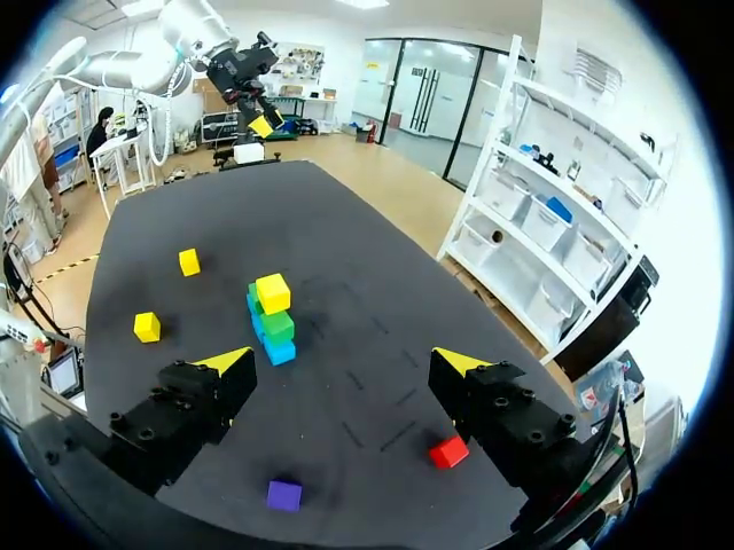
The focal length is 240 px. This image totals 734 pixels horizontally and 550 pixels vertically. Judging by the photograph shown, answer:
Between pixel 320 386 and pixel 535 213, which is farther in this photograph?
pixel 535 213

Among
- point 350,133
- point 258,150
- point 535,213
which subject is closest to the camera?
point 535,213

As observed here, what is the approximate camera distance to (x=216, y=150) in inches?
110.18

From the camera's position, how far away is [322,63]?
305.0 centimetres

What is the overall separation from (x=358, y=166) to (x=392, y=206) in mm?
997

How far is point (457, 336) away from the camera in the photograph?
35.8 centimetres

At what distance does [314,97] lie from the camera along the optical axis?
3433mm

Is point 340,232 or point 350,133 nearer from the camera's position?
point 340,232

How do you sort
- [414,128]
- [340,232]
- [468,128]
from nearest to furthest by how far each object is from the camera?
[340,232], [468,128], [414,128]

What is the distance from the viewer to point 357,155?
3259 mm

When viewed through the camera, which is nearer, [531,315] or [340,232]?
[340,232]

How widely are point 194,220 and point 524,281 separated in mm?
1927

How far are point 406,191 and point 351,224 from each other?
7.396 ft

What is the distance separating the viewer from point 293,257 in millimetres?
425

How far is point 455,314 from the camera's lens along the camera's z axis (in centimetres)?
39.3

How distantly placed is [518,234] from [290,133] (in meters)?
3.656

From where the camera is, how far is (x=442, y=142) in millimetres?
2990

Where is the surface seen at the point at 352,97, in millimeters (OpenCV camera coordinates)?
(20, -3170, 3735)

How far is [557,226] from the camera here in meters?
0.948

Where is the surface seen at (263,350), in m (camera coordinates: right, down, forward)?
(-0.114, 0.107, 0.286)

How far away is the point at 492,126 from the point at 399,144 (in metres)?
2.802

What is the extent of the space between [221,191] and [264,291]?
459 mm

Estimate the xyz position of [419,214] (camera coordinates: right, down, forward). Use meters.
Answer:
(0.651, -0.507, 2.245)
